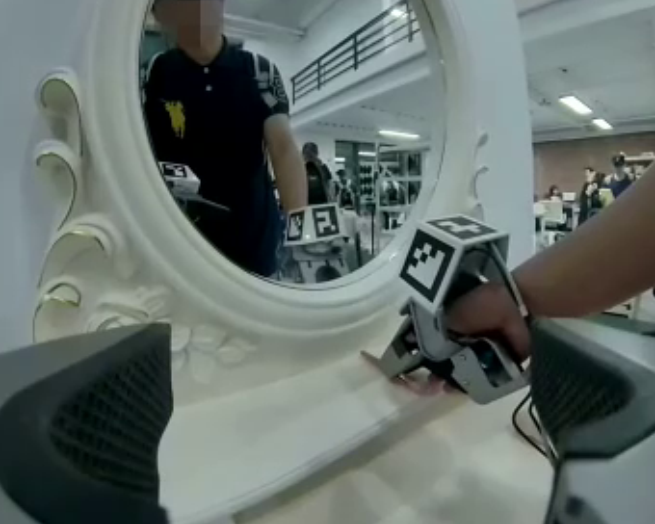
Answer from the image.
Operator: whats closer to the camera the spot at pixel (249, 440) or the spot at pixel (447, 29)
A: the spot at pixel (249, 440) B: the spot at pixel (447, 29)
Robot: A
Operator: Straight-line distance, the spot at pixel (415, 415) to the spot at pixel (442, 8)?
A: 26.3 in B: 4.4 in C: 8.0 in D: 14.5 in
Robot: A
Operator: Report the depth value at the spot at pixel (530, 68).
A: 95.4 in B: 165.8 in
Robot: A
